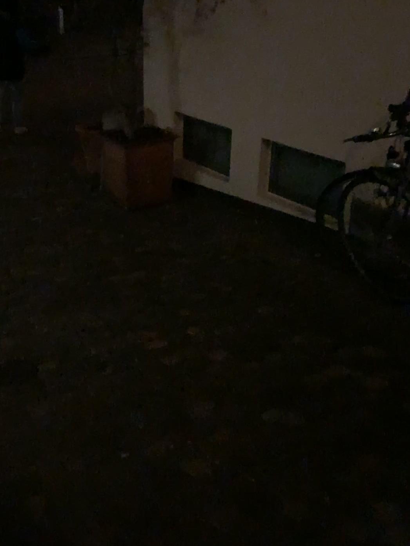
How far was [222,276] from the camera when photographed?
11.9ft

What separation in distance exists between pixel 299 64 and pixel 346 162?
2.30ft

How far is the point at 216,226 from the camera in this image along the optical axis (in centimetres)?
448

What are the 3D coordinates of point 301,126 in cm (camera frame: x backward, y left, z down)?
(-407, -64, -96)

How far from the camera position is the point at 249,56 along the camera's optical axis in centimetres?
428

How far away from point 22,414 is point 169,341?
79cm

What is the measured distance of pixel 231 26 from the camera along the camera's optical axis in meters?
4.36

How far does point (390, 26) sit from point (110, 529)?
111 inches

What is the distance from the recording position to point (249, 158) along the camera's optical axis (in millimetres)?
4622

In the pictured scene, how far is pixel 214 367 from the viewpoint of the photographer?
2.67m

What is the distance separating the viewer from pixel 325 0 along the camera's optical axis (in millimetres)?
3612

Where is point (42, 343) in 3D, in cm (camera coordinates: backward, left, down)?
(-282, 73, 32)

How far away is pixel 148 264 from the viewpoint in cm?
377

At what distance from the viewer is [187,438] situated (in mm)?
2205

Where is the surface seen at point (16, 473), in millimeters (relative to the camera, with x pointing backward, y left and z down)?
(-2009, 602, 640)
